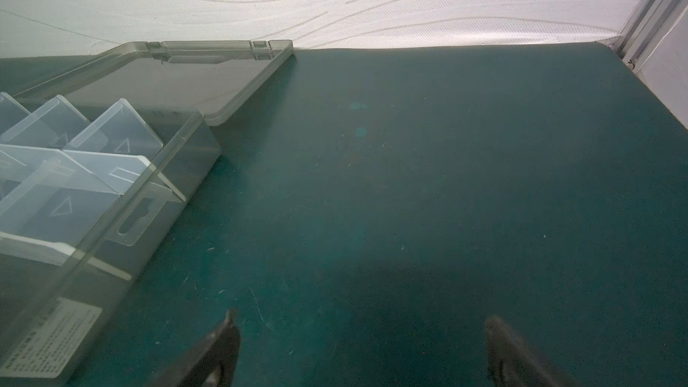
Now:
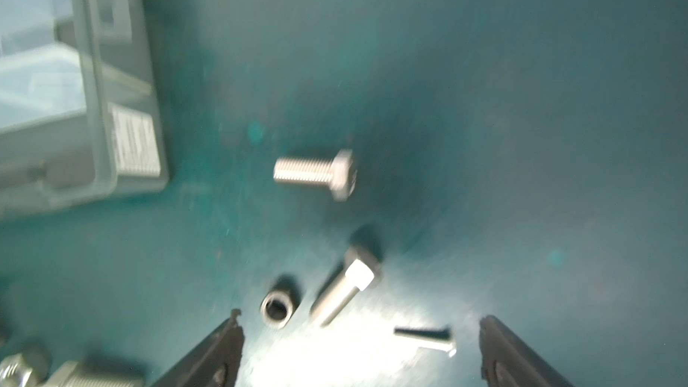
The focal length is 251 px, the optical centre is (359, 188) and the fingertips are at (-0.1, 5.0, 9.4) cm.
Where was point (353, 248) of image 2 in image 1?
out of view
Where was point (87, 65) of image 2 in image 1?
[77, 255]
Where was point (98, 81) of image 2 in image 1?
[74, 269]
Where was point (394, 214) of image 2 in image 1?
out of view
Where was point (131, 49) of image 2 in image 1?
[130, 250]
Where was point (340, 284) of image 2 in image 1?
out of view
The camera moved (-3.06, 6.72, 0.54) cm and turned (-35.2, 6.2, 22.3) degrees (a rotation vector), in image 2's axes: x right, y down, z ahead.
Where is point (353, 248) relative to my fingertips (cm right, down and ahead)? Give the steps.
Match in image 1: out of view, so can't triangulate
Estimated depth ≈ 16.4 cm
Right of the camera ≈ -0.4 cm
Down from the camera ≈ 3.7 cm
Offset = (right, down, depth) - fingertips = (-0.4, 3.7, 16.4) - (-0.1, 5.0, 9.4) = (-0.3, -1.3, 7.0) cm
Would closing now pinch that exact spot? no
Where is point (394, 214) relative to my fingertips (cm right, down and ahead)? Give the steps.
Match in image 1: out of view, so can't triangulate
Estimated depth ≈ 16.7 cm
Right of the camera = (x - centre x) × depth / focal length = (394 - 359) × 16.7 / 251 = 2.3 cm
Down from the camera = (y - centre y) × depth / focal length = (214 - 188) × 16.7 / 251 = 1.7 cm
Offset = (right, down, depth) - fingertips = (2.3, 1.7, 16.7) - (-0.1, 5.0, 9.4) = (2.4, -3.3, 7.3) cm
Would closing now pinch that exact spot? no
